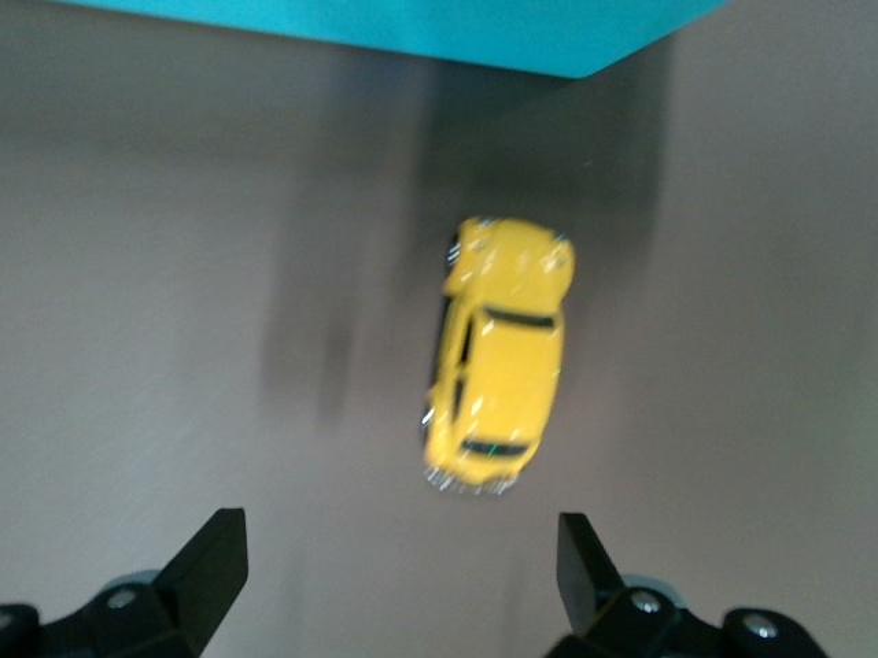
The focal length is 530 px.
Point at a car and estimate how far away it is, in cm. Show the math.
Position in the image: (497, 354)
Edge pixels: (437, 347), (560, 367)
Size in the image = sqrt((560 - 437)^2 + (367 - 347)^2) = 125 px
Actual size: about 5.0 cm
Distance = focal length * actual size / size in the image = 530 * 5.0 / 125 = 21.2 cm
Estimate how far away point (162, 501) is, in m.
0.21
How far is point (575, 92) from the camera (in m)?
0.22
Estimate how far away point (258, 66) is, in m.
0.20
